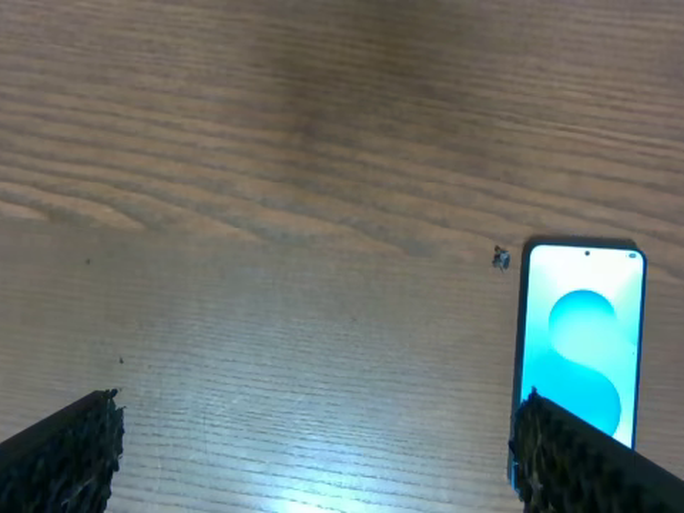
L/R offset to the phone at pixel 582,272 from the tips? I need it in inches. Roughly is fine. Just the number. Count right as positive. 6
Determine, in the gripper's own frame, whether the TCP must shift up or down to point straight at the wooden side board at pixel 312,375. down
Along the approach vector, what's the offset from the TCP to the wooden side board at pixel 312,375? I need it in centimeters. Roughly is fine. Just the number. 16
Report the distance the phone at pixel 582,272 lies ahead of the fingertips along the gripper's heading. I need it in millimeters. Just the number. 180
